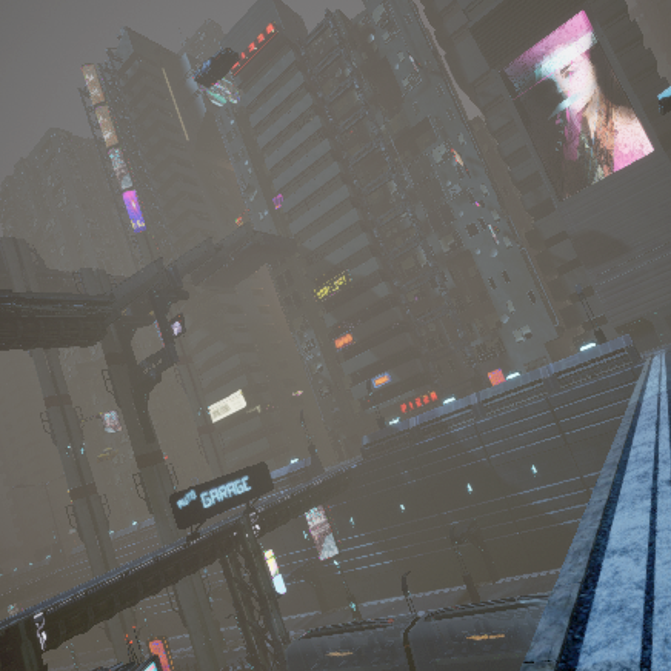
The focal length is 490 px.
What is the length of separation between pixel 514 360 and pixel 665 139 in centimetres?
2370

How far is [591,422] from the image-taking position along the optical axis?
3283 centimetres

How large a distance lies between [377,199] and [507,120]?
15773 millimetres

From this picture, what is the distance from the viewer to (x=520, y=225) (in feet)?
193

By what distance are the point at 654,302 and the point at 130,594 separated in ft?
142

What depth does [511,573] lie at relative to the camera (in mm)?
36510

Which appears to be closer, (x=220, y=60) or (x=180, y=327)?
(x=180, y=327)

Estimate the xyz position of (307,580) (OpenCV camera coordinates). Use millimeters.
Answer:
(-2546, 23187, 46125)

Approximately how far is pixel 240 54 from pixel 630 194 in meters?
48.7

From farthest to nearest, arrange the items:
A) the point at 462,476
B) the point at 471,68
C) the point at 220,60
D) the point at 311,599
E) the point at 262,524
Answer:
the point at 471,68, the point at 311,599, the point at 220,60, the point at 462,476, the point at 262,524

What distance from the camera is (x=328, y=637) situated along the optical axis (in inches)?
1552

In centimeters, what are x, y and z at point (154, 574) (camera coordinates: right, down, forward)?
(-1011, 1356, 2840)

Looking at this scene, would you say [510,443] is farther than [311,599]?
No

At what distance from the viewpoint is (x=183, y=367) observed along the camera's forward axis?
62087 millimetres

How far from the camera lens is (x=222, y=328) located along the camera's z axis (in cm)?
7116

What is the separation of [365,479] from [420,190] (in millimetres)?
31132

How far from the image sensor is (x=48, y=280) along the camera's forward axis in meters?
55.9

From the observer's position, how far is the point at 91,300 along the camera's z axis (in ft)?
121

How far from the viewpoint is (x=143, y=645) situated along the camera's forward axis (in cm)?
6159

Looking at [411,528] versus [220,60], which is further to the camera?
[220,60]

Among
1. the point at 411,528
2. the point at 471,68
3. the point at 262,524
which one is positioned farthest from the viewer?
the point at 471,68

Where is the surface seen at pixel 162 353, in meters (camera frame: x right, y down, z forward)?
(-13.65, 1.45, 40.70)

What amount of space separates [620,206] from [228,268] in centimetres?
4207
